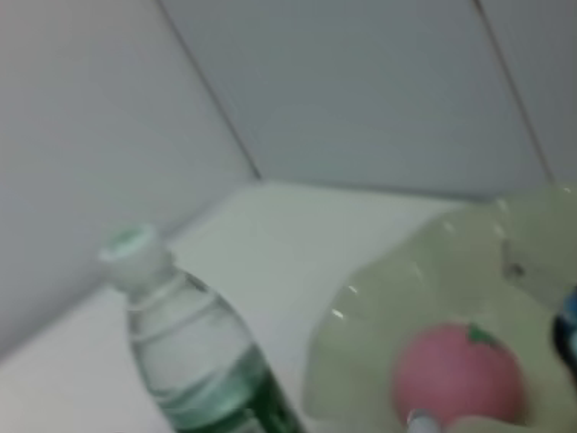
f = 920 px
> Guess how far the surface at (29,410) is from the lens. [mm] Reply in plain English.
The surface at (29,410) sits 752 millimeters from the camera.
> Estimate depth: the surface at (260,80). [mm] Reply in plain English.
The surface at (260,80) is at a depth of 854 millimeters.
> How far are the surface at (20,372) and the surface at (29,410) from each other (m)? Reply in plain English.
A string stretched from the surface at (20,372) to the surface at (29,410) would measure 0.083 meters.
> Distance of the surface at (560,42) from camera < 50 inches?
yes
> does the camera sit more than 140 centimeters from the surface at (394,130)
no
